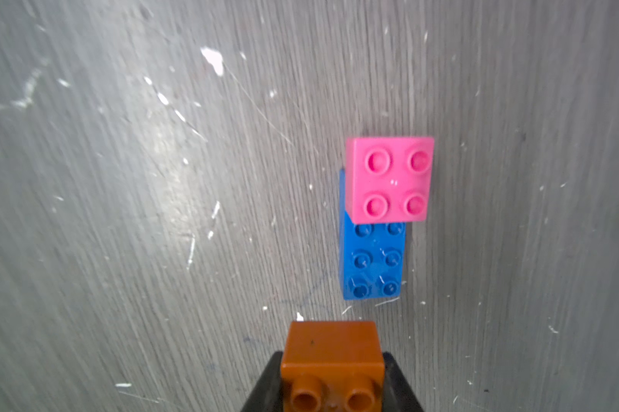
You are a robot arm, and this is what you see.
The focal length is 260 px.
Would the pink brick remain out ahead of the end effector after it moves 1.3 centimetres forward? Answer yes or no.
Yes.
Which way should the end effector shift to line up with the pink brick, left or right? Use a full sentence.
Aligning the TCP with the pink brick requires a shift to the right.
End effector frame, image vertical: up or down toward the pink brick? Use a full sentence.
As shown by the wrist cam, the gripper reaches the pink brick in aim by moving up.
